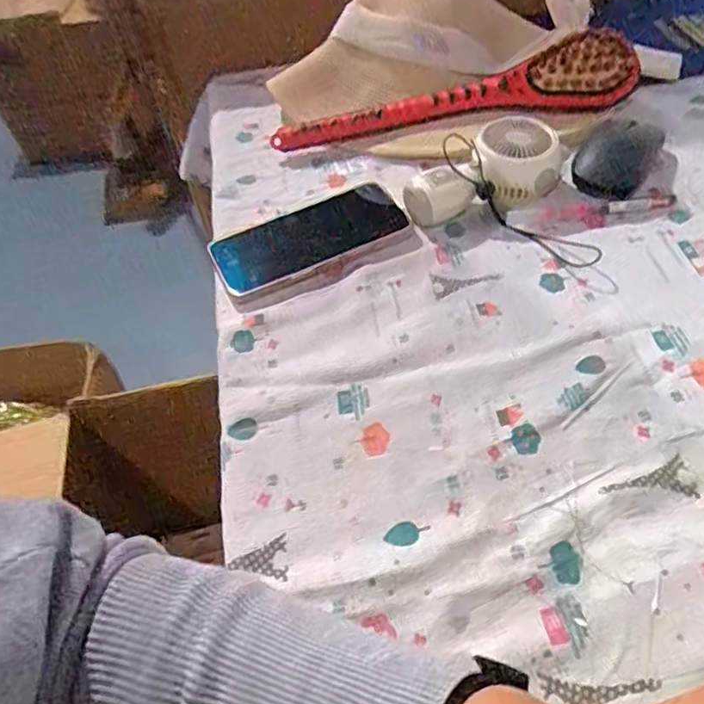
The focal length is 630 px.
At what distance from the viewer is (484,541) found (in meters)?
0.336

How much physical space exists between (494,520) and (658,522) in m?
0.086

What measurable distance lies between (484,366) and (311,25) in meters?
0.641

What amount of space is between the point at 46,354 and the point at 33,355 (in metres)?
0.022

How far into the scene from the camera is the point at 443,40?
608 millimetres

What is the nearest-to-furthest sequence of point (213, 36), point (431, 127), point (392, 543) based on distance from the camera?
point (392, 543), point (431, 127), point (213, 36)

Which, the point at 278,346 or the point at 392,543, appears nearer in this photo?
the point at 392,543

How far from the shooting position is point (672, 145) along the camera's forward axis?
21.78 inches

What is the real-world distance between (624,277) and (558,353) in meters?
0.091

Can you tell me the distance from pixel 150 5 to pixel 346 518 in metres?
0.654

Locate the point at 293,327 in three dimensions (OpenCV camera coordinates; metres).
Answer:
(-0.042, -0.018, 0.455)

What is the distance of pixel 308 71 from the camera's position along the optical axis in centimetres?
62.8

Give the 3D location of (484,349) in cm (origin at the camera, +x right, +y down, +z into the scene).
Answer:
(9.0, -0.1, 42.8)

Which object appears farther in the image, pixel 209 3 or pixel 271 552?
pixel 209 3

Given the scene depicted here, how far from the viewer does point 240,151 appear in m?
0.621

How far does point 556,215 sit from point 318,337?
216 mm

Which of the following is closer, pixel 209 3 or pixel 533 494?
pixel 533 494

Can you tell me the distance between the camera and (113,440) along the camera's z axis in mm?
887

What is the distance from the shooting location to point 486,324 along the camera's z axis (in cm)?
44.3

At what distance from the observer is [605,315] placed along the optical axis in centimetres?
43.9

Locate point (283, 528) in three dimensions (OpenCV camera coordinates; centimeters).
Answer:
(-3.8, 9.9, 35.4)

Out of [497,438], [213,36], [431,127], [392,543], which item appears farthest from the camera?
[213,36]

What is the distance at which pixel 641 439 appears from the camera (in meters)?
0.371
